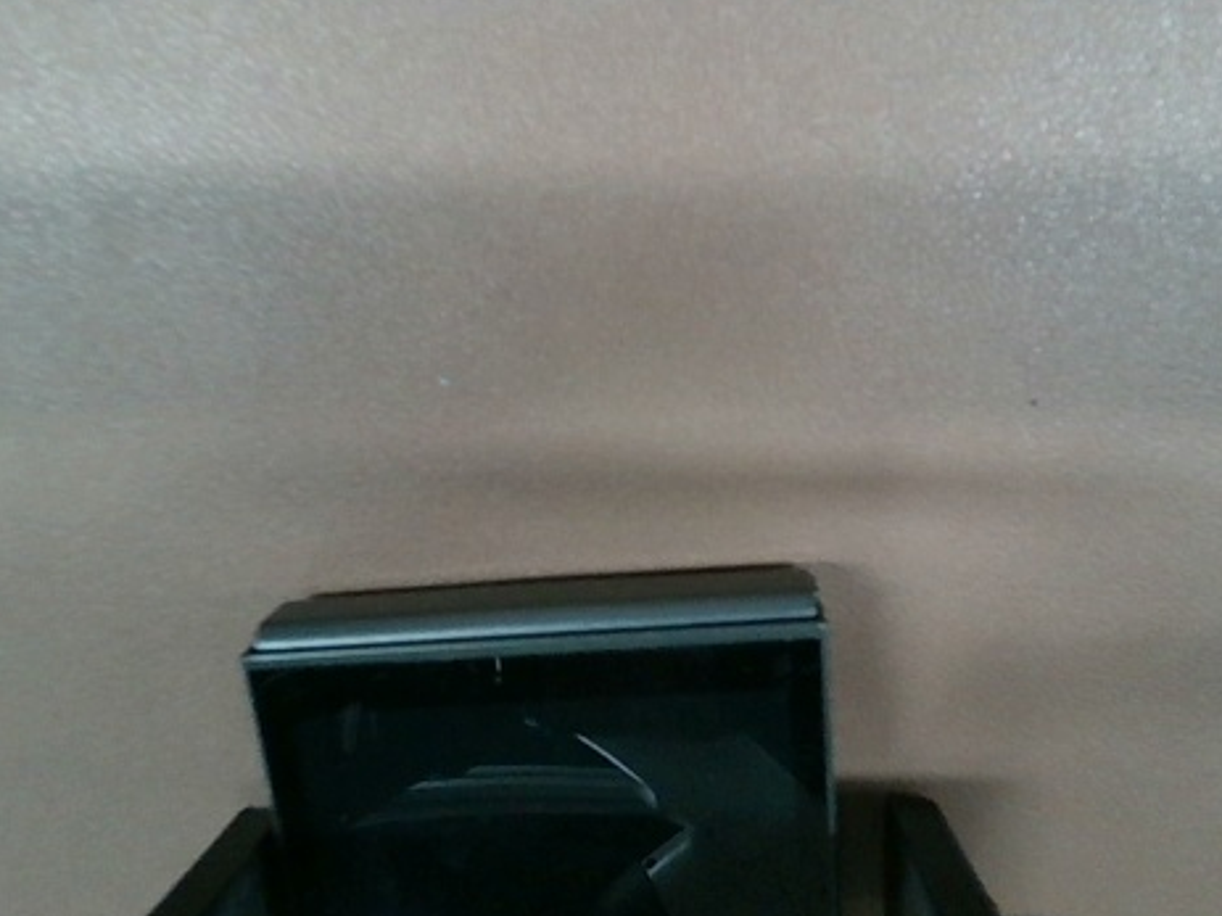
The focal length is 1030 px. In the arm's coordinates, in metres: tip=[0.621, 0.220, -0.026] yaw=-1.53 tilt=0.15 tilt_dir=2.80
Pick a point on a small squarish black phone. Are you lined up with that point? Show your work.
Small squarish black phone: at (547, 838)
Spot straight below the gripper: (595, 826)
Gap right in the image ≈ -0.001 m
Gap up in the image ≈ 0.021 m
Image right, in the arm's axes = (cos(yaw), sin(yaw)) = (cos(-1.53), sin(-1.53)) = (0.041, -0.999)
Image up, in the arm's axes = (-sin(yaw), cos(yaw)) = (0.999, 0.041)
Move = gap right * image right + gap up * image up = -0.001 * (0.041, -0.999) + 0.021 * (0.999, 0.041) = (0.021, 0.002) m
Goal = tip + move = (0.621, 0.220) + (0.021, 0.002) = (0.642, 0.222) m
Distance to move = sqrt(0.021^2 + 0.002^2) = 0.021 m
Lined up (within 0.02 m)? 0.021 >= 0.02, so no
